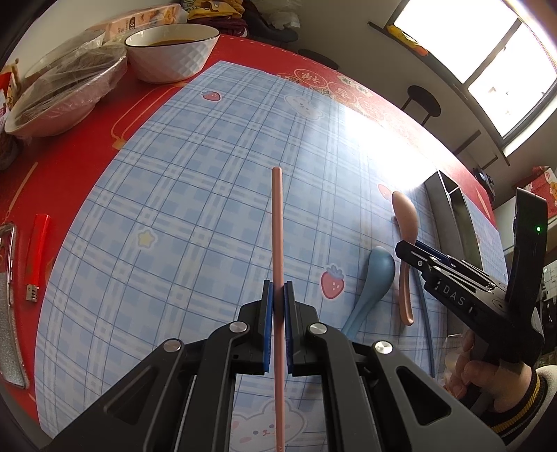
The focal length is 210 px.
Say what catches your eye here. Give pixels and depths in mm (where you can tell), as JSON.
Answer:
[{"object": "film-covered dish", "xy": [66, 90]}, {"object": "pink chopstick", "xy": [277, 226], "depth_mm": 127}, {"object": "red lighter", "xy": [36, 250]}, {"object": "blue spoon", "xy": [377, 274], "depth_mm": 180}, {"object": "white bowl", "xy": [172, 52]}]

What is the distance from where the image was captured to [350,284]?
18.6cm

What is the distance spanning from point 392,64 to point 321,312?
1.30m

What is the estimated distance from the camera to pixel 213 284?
0.493 ft

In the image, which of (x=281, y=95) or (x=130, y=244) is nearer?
(x=130, y=244)

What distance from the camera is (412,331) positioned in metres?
0.19

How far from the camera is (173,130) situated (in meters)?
0.20

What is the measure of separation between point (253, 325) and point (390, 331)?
0.17 m

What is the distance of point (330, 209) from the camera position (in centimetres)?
21.4

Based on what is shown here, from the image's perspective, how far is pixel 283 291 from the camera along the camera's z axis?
0.366ft

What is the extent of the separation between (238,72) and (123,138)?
0.740 ft

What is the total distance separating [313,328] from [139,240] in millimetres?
144

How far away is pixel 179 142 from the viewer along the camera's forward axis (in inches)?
7.54

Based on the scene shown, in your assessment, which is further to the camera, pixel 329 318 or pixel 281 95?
pixel 281 95

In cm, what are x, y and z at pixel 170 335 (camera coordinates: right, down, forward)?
(-7.5, 7.4, 12.5)

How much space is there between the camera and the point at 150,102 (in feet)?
0.67

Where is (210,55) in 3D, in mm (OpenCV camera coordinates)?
(-128, -338, 293)

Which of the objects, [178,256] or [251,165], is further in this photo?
[251,165]
